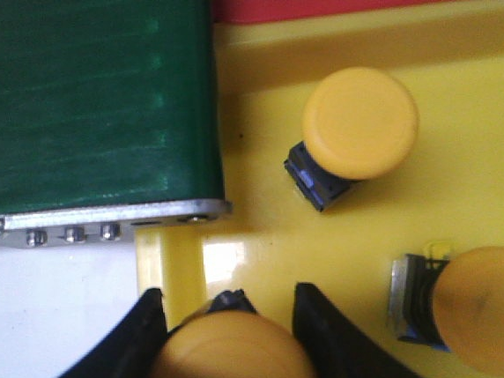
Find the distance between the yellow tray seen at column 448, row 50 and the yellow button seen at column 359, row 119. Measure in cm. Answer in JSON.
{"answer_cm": 10.7}

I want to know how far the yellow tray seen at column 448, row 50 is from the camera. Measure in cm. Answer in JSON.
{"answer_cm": 21.5}

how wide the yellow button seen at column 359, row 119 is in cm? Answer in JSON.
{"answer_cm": 3.7}

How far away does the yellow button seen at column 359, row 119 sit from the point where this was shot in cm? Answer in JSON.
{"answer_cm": 14.4}

